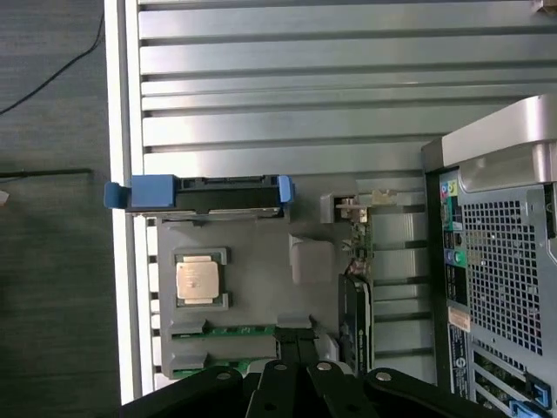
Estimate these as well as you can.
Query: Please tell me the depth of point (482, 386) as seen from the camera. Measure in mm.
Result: It's 338 mm away.
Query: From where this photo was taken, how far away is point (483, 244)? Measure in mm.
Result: About 297 mm.
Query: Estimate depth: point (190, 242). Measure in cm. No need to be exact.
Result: It's about 37 cm away.
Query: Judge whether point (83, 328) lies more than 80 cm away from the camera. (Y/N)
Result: Y.
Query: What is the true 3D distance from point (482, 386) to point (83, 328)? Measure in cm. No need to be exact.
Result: It's about 125 cm.
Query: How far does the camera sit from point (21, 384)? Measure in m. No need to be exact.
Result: 1.18 m, roughly.
